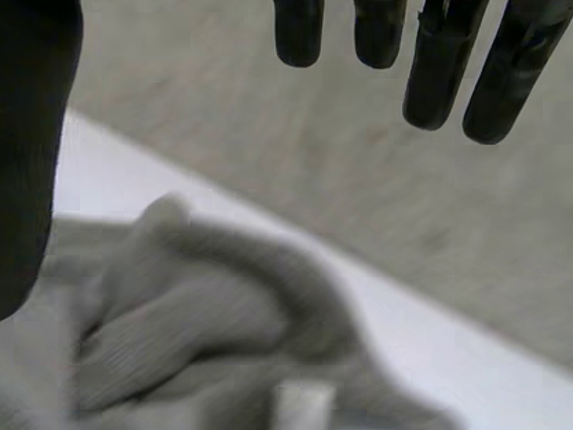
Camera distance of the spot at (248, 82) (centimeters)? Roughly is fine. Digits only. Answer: 69
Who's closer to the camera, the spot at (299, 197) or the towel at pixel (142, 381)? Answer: towel at pixel (142, 381)
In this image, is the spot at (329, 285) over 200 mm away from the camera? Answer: yes
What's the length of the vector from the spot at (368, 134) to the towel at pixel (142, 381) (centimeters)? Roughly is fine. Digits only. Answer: 43
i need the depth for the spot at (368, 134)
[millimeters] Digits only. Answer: 635
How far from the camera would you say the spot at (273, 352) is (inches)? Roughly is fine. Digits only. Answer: 14
